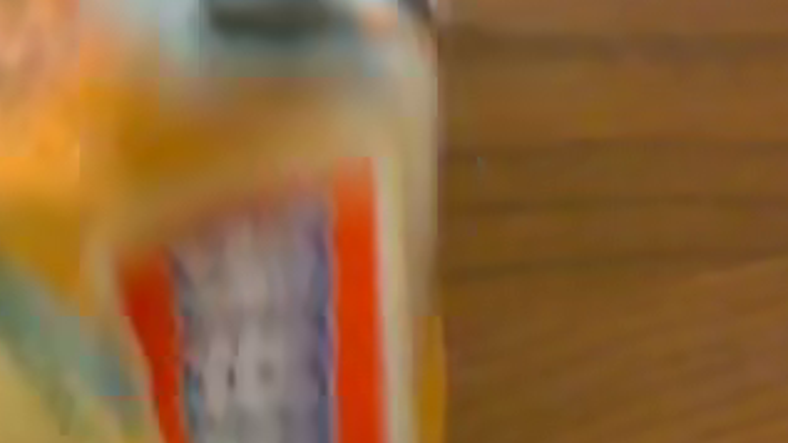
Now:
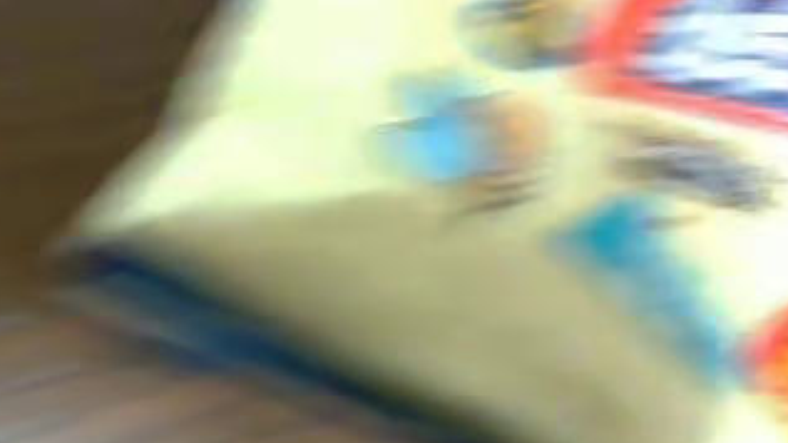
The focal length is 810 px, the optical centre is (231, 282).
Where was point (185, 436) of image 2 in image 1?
out of view
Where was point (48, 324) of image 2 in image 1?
out of view
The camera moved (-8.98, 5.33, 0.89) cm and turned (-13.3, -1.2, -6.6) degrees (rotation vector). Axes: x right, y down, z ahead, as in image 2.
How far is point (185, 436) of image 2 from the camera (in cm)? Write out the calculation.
Match in image 1: out of view, so can't triangulate
Depth by eye ~ 14.3 cm
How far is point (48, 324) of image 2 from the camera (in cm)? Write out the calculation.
Match in image 1: out of view, so can't triangulate
Depth by eye ~ 13.6 cm
